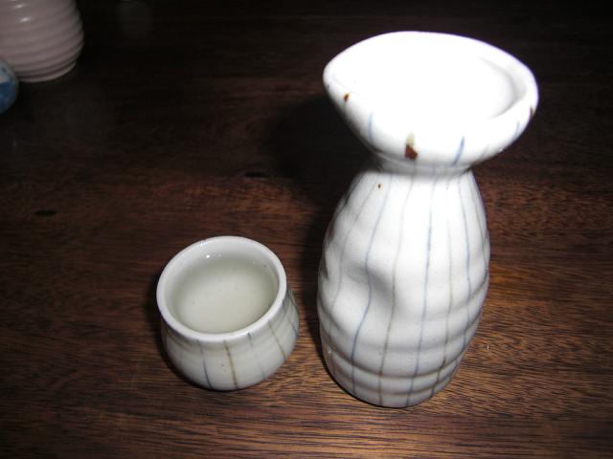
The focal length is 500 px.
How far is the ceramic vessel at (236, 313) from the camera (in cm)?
21.2
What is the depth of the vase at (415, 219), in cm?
17.6
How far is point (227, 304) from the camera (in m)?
0.19
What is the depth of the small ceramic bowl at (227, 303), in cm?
21.2
